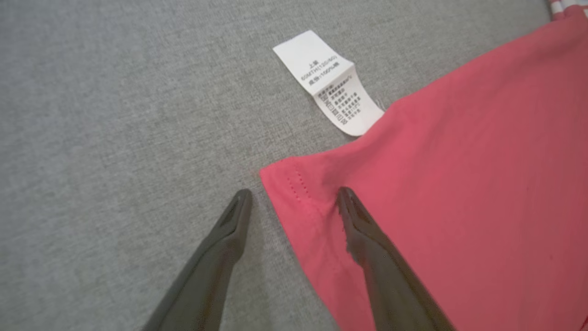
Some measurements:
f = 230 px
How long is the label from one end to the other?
approx. 60 mm
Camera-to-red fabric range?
approx. 120 mm
